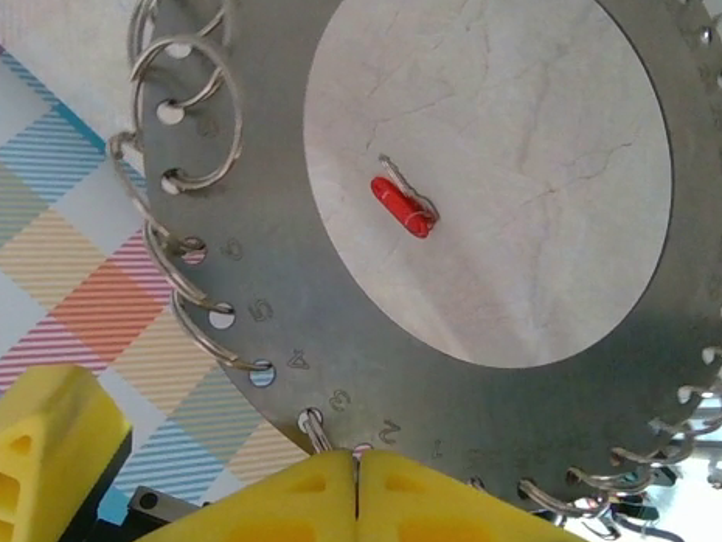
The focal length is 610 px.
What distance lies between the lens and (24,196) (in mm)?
677

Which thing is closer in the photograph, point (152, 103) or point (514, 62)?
point (152, 103)

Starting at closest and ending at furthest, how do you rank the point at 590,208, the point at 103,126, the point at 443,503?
the point at 443,503
the point at 590,208
the point at 103,126

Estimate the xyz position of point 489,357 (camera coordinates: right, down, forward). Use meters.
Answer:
(0.097, 0.065, 0.466)

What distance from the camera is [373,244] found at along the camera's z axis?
444 mm

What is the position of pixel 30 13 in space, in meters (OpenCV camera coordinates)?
(-0.287, -0.224, 0.511)

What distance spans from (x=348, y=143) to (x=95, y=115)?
354mm

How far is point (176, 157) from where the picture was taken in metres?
0.098

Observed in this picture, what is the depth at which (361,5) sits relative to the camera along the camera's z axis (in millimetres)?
279

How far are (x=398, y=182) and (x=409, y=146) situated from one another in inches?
1.37

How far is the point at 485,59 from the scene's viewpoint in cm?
26.0

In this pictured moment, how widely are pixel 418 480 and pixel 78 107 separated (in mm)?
636

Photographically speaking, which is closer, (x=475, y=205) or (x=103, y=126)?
(x=475, y=205)

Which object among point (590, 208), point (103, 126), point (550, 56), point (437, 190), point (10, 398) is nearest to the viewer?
point (10, 398)

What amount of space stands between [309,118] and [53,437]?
272mm

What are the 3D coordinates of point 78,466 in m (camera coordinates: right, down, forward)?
(-0.076, 0.053, 0.163)

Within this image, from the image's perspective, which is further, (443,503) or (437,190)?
(437,190)

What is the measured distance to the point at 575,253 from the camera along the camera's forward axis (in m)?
0.319

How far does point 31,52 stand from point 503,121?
505 millimetres

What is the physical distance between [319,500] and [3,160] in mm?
740

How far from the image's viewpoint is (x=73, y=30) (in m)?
0.482

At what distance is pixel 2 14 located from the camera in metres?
0.550

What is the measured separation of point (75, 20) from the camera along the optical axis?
1.537ft
